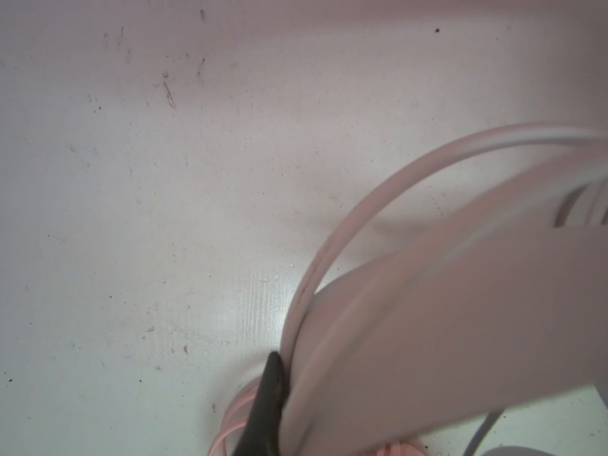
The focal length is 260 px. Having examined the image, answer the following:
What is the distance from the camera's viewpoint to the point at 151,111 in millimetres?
176

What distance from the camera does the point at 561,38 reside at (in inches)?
6.65

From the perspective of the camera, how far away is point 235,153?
18.4 centimetres

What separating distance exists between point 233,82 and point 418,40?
0.124m

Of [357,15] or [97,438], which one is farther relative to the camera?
[97,438]

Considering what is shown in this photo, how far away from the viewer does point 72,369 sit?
0.231m

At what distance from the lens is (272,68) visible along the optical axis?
171mm

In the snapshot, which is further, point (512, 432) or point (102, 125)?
point (512, 432)

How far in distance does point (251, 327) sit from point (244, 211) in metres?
0.096

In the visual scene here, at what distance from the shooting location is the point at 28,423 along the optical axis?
0.815 ft

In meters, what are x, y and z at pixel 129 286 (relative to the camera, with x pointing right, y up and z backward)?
(-0.150, -0.047, -0.210)

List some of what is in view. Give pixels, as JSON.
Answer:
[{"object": "broad headband", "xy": [433, 316]}]

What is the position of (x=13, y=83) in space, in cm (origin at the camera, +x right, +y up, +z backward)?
(-21.3, 9.9, -17.0)

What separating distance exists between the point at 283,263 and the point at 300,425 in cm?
14.5

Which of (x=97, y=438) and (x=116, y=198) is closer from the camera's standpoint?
(x=116, y=198)

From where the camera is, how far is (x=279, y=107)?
0.177m

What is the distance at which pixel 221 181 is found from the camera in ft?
0.619

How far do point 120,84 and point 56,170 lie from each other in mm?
83
